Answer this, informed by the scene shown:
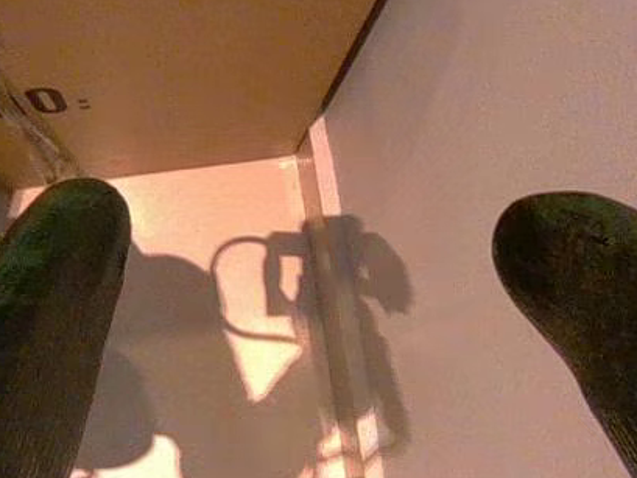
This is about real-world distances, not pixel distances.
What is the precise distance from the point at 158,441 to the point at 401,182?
0.38 meters

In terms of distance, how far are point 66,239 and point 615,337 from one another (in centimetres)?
7.0

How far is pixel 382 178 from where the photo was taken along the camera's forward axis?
464 mm

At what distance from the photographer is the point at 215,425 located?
642mm

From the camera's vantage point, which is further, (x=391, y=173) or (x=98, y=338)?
(x=391, y=173)

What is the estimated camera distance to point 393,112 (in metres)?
0.42

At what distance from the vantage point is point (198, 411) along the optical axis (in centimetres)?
64.1

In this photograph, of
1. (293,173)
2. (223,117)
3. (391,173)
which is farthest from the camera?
(293,173)

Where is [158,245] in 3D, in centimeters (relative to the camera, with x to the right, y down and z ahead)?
(-16.8, 0.6, 65.1)

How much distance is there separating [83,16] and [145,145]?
0.25 meters

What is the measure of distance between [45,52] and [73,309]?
1.123 ft

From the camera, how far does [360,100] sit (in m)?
0.49

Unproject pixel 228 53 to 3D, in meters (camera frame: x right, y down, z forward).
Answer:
(-0.062, -0.124, 0.414)

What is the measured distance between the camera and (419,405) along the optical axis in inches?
18.02

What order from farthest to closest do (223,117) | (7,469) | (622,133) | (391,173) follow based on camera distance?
1. (223,117)
2. (391,173)
3. (622,133)
4. (7,469)

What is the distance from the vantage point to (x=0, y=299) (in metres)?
0.07

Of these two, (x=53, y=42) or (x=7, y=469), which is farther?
(x=53, y=42)

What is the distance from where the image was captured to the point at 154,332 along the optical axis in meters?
0.64

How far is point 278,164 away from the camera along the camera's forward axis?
0.68 metres

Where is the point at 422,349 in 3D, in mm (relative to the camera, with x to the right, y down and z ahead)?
(67, 72, 435)

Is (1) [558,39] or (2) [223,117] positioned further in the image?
(2) [223,117]

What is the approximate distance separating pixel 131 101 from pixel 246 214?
22.4cm

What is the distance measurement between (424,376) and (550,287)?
1.186ft
